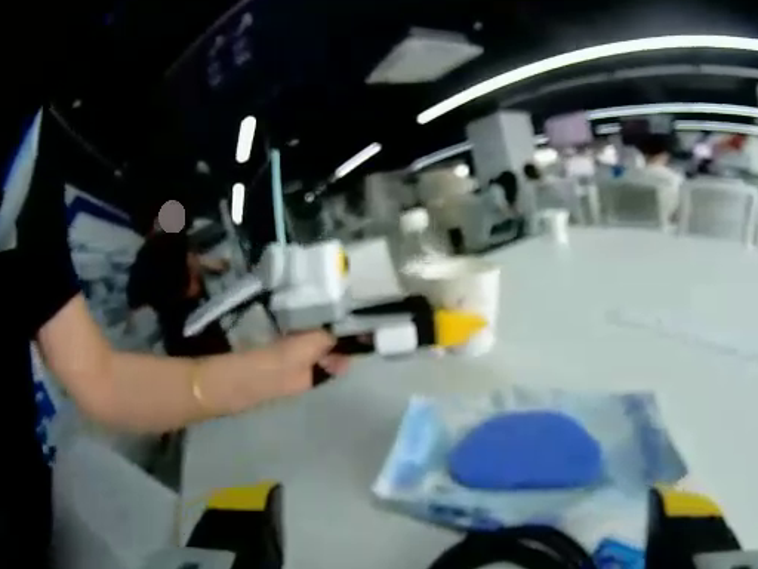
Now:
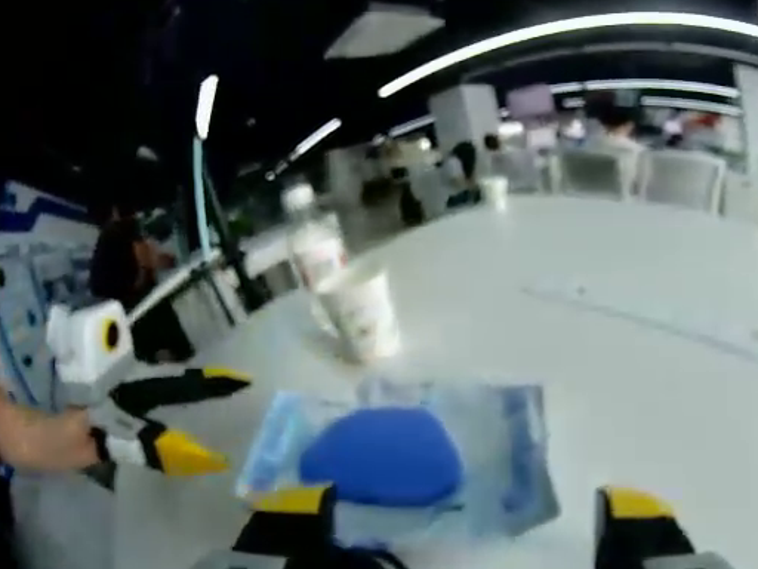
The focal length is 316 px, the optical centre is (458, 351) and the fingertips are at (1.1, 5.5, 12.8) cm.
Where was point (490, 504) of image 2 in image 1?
[633, 477]
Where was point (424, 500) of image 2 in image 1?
[577, 480]
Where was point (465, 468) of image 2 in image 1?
[605, 453]
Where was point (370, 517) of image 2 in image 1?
[531, 500]
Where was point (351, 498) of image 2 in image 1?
[509, 486]
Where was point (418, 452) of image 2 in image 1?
[564, 445]
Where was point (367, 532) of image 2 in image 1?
[531, 512]
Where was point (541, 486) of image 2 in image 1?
[671, 459]
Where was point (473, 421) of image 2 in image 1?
[603, 419]
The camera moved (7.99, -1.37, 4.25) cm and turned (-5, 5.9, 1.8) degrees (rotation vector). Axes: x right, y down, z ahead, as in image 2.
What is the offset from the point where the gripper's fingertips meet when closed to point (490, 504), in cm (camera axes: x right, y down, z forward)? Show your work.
Match in image 1: (633, 477)
Lens distortion: too large to triangulate
Depth ≈ 14.3 cm
Right of the camera ≈ 1.6 cm
Down from the camera ≈ 7.6 cm
From the fingertips = (right, down, depth) − fingertips = (1.6, 7.6, 14.3) − (1.1, 5.5, 12.8) = (0.5, 2.1, 1.5) cm
Between the fingers? no
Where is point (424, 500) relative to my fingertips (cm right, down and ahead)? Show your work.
Match in image 1: (577, 480)
Lens distortion: too large to triangulate
Depth ≈ 15.4 cm
Right of the camera ≈ -1.8 cm
Down from the camera ≈ 7.9 cm
From the fingertips = (right, down, depth) − fingertips = (-1.8, 7.9, 15.4) − (1.1, 5.5, 12.8) = (-2.9, 2.4, 2.6) cm
Between the fingers? no
